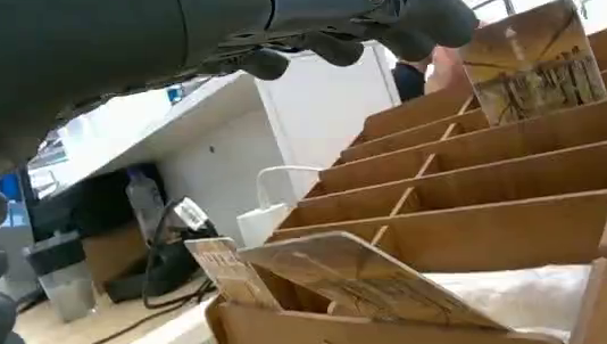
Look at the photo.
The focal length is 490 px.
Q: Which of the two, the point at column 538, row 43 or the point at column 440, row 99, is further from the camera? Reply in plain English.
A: The point at column 440, row 99 is more distant.
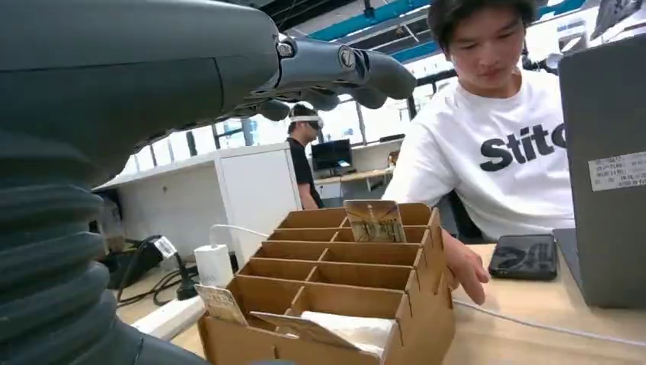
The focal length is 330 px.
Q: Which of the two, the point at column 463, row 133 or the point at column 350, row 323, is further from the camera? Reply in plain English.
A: The point at column 463, row 133 is more distant.
